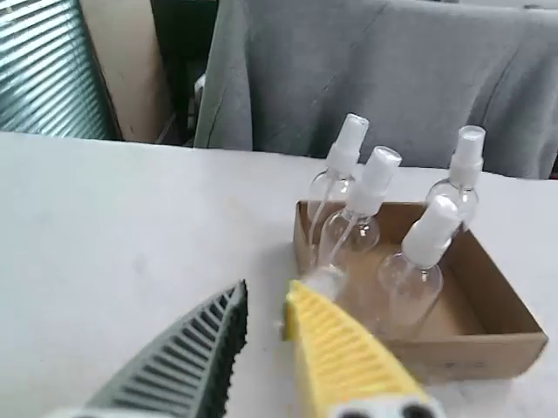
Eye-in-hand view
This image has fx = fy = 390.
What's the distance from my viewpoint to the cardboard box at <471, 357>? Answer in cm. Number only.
26.3
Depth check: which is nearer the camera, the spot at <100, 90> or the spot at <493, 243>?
spot at <493, 243>
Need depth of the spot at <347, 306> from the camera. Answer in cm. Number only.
32.6
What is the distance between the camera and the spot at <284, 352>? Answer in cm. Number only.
29.1
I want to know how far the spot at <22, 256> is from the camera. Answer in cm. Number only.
34.2
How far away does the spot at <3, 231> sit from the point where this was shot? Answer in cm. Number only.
36.3
